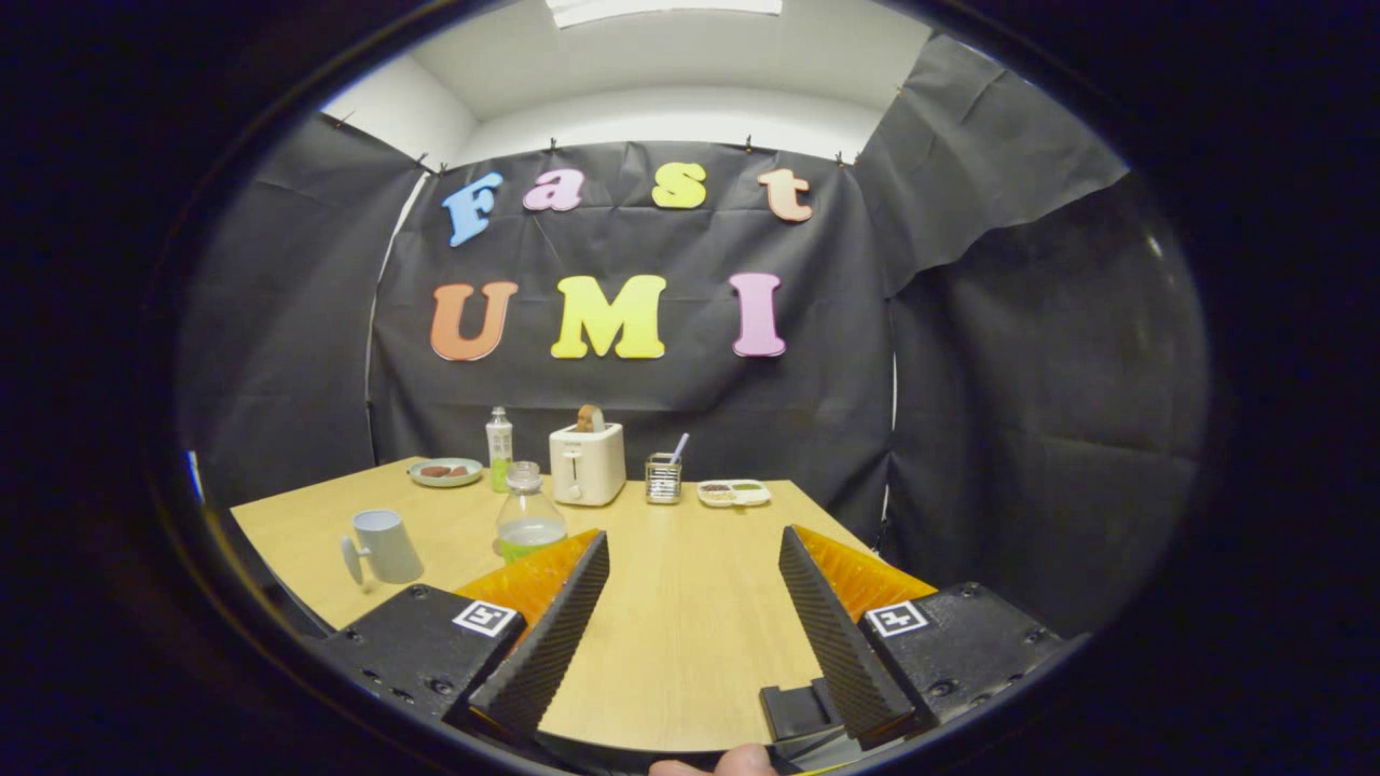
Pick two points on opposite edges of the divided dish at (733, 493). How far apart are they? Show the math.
True size ≈ 15.9 cm
Edge pixels: (698, 494), (770, 494)
Size in pixels = 770 − 698 = 72 px
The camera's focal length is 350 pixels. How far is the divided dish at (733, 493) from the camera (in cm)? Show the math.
Depth = focal length × true size ÷ size in pixels = 350 × 15.9 ÷ 72 = 77.3 cm
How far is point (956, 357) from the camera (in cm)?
69.4
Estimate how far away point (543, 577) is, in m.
0.10
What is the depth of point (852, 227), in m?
1.01
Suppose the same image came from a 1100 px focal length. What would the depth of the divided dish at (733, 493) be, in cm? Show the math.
Depth = focal length × true size ÷ size in pixels = 1100 × 15.9 ÷ 72 = 242.9 cm
